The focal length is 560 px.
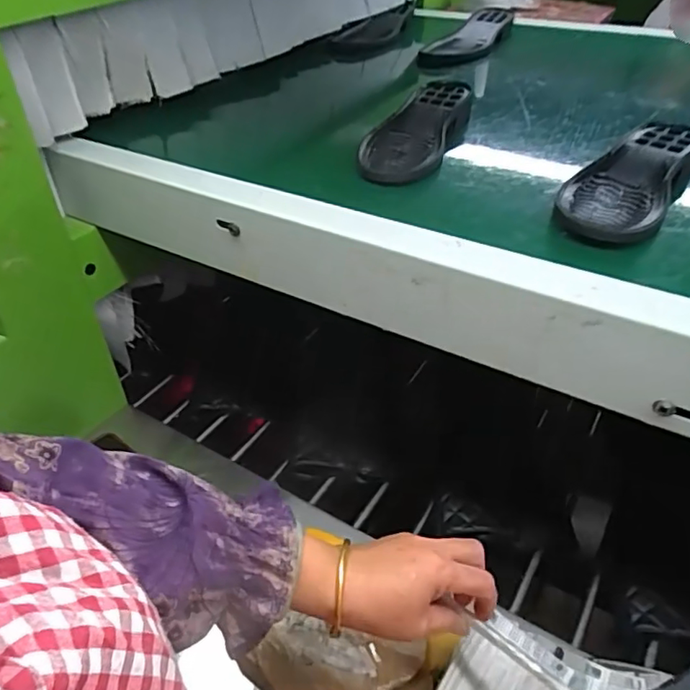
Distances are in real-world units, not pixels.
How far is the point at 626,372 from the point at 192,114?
61.1cm

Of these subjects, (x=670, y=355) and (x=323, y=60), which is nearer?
(x=670, y=355)

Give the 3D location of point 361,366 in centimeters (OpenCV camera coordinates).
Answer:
(2.5, 3.6, 90.6)

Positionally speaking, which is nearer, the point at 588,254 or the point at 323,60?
the point at 588,254

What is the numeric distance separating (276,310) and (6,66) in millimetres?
475

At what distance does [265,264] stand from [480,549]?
0.302m

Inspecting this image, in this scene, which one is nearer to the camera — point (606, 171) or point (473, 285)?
point (473, 285)

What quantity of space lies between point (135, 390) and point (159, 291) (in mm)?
192

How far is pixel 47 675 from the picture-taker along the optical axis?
17.1cm

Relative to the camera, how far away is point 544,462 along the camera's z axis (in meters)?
0.948

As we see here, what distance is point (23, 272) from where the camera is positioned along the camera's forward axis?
0.582m

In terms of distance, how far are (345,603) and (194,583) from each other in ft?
0.333

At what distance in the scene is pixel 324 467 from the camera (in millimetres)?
712

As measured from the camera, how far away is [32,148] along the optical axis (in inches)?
21.81

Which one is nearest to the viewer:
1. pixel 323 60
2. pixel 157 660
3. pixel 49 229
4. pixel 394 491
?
pixel 157 660

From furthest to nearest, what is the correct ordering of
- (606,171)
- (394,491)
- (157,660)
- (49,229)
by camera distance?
(394,491)
(49,229)
(606,171)
(157,660)

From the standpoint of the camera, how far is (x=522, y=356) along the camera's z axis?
1.396ft

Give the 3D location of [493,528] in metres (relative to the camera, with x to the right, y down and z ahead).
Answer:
(0.165, 0.206, 0.631)

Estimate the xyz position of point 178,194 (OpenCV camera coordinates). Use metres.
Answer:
(-0.159, -0.142, 0.533)

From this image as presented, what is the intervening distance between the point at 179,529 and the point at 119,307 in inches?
18.24

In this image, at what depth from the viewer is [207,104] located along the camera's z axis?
754mm

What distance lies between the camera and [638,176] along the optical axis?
510mm

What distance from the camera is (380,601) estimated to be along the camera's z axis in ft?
1.185
